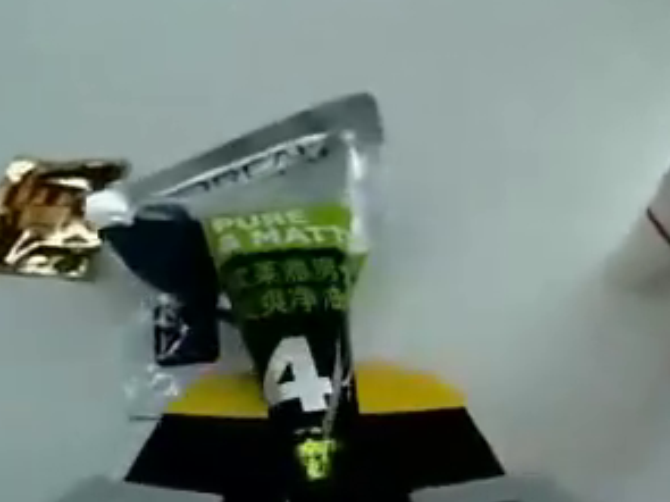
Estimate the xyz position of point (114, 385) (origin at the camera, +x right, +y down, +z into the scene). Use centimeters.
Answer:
(-7.3, 4.8, 14.7)

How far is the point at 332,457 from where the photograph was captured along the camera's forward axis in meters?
0.085

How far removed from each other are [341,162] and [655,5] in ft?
1.612

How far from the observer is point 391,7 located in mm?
308

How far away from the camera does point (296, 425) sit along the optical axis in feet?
0.287

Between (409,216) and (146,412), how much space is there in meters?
0.127

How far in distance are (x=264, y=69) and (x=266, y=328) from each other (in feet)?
0.628

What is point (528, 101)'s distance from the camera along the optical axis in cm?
25.6

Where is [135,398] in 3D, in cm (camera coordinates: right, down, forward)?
(-6.4, 5.1, 14.5)

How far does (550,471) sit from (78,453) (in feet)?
0.509

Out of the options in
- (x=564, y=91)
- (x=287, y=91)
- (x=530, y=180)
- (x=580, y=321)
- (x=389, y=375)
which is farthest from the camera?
(x=564, y=91)

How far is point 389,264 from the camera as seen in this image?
185mm

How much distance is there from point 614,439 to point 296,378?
0.132 meters

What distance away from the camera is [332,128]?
0.166 m

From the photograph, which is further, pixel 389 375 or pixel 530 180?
pixel 530 180

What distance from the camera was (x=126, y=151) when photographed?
207 millimetres

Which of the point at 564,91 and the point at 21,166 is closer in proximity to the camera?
the point at 21,166

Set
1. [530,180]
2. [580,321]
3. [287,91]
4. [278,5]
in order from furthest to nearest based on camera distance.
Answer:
[278,5]
[287,91]
[530,180]
[580,321]

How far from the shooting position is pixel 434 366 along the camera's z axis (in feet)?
0.536

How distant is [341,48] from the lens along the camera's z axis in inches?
10.61

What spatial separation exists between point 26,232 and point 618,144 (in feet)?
1.019

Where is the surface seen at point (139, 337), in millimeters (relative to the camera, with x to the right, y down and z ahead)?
(-67, 32, 158)

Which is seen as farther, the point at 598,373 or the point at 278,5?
the point at 278,5
